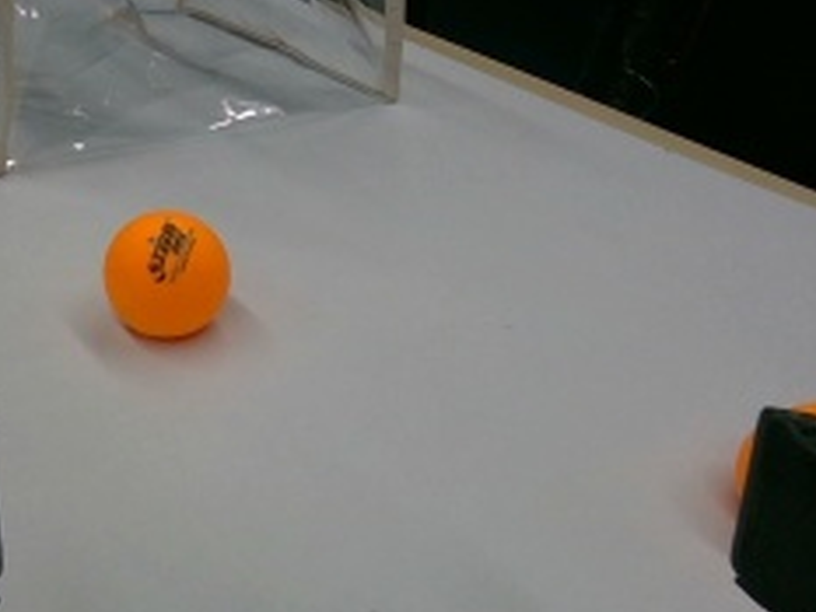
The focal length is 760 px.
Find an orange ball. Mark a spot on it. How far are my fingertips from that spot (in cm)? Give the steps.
Where the fingertips would meet: at (360, 428), depth ≈ 11.2 cm
Orange ball: at (162, 257), depth ≈ 22.6 cm
Forward = object depth − fingertip depth = 22.6 − 11.2 = 11.4 cm
Right of the fingertips ≈ -4.9 cm
Down from the fingertips ≈ -4.4 cm
Straight-line distance = √(forward² + right² + down²) = √(11.4² + (-4.9)² + (-4.4)²) = 13.2 cm
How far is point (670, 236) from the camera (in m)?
0.352
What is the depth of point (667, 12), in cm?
174.9
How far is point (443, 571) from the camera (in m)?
0.191
